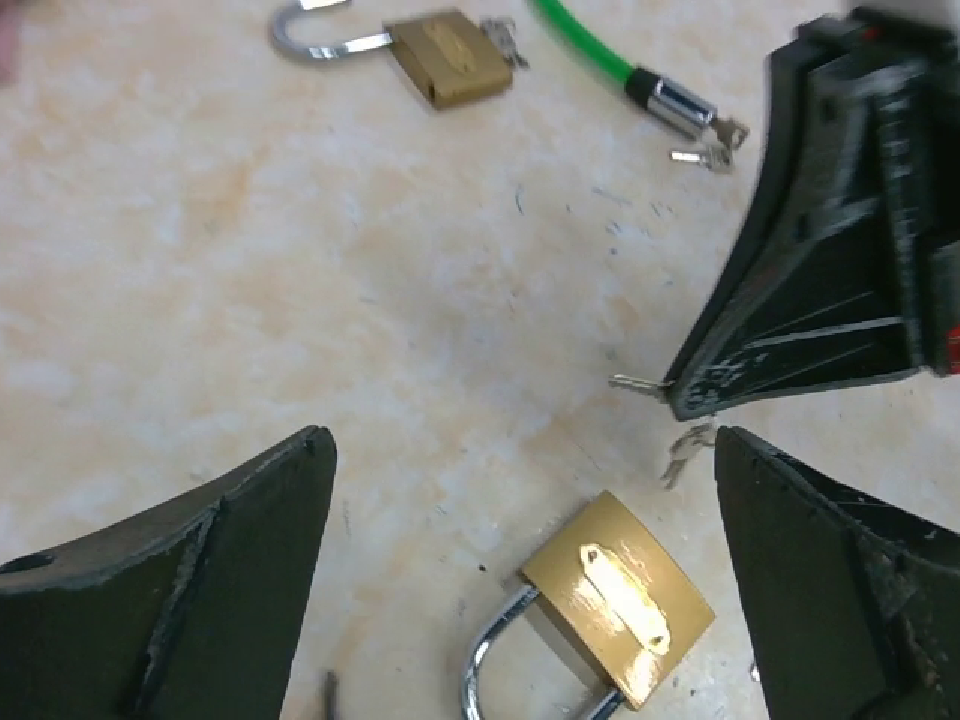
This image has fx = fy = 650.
- Give the lateral move that would center the gripper on the brass padlock located at (609, 581). Measure in centimetres. Roughly is fine. Tell me briefly.
- Maybe 3 cm to the right.
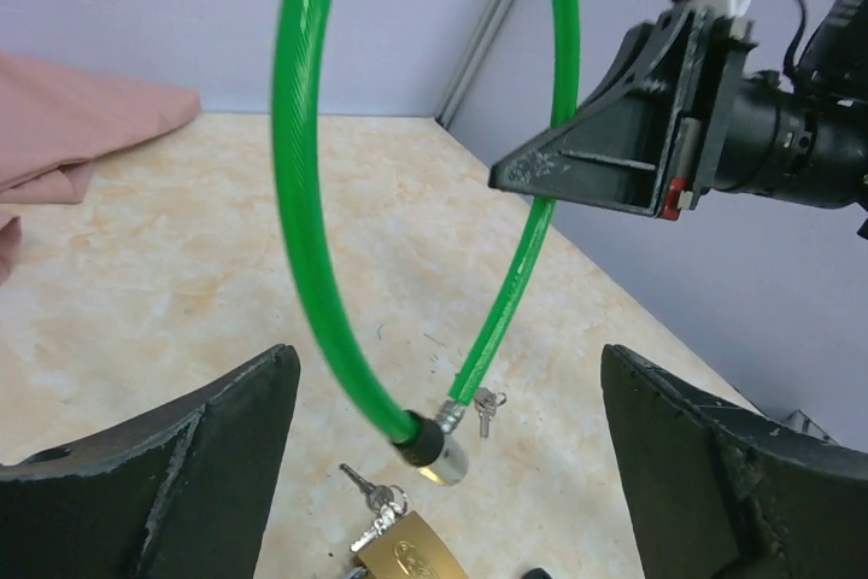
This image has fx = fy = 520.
- Give the lateral move that would center the gripper on the key located at (377, 493). Measure in centimetres. Roughly is fine. Tell me briefly.
- Maybe 5 cm to the left.
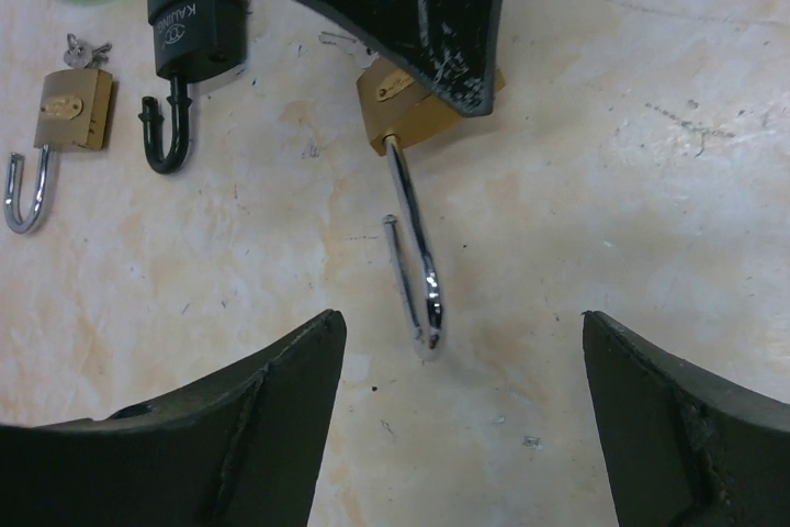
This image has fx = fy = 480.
- Give the lateral move that would center the gripper on the brass padlock located at (76, 88). Measure in centimetres. Roughly is fine. Tell me briefly.
- Maybe 25 cm to the left.
